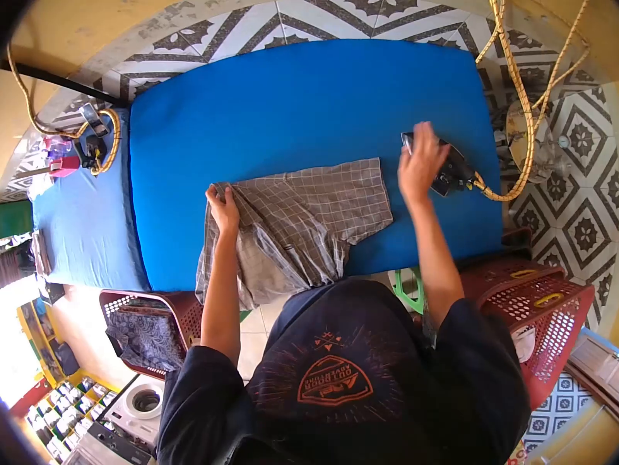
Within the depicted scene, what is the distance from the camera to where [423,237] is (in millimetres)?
429

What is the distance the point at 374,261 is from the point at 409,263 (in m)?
0.09

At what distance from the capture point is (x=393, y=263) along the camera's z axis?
523 mm

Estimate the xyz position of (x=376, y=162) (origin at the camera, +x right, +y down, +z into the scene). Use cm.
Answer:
(16.5, -17.5, 56.4)

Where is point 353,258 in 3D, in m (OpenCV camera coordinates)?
(0.112, 0.068, 0.602)

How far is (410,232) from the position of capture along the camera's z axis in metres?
0.53

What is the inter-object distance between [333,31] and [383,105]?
0.27 m

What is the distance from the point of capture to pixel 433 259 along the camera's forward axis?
1.291ft

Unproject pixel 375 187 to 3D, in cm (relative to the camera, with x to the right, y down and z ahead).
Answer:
(16.8, -11.4, 58.5)

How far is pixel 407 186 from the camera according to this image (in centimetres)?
47.1

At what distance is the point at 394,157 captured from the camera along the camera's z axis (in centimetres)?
57.8

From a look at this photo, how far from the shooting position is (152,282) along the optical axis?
2.203 ft

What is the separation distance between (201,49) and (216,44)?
1.79 inches

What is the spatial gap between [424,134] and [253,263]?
1.691 feet

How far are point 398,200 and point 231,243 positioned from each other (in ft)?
1.38

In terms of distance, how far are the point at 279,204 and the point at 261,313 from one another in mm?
1079

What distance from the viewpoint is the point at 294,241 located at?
60.6 cm

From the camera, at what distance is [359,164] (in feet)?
1.87
